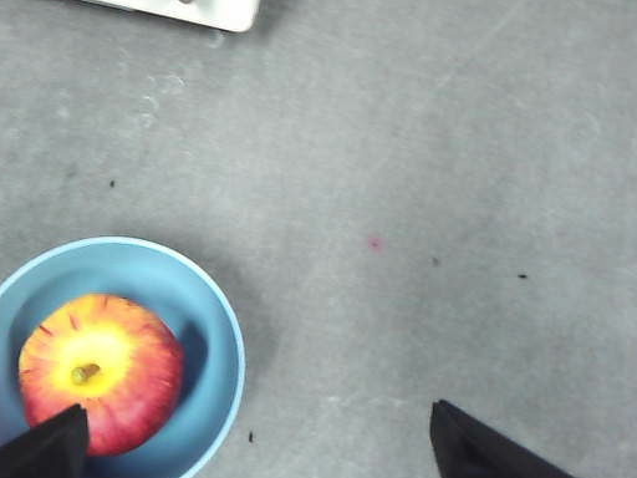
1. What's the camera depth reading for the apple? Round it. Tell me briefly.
The depth of the apple is 24 centimeters.
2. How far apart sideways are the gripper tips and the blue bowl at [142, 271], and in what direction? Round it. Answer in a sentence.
Centering the tool tip on the blue bowl calls for a sideways translation of 6 centimeters to the left.
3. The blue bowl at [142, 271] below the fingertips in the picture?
No.
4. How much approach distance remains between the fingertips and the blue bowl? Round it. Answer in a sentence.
Depth-wise, along the approach, the blue bowl lies in front of the fingers by 17 centimeters.
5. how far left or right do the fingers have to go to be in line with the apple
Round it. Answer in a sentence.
The side offset from the fingertips to the apple works out to 7 centimeters to the left.
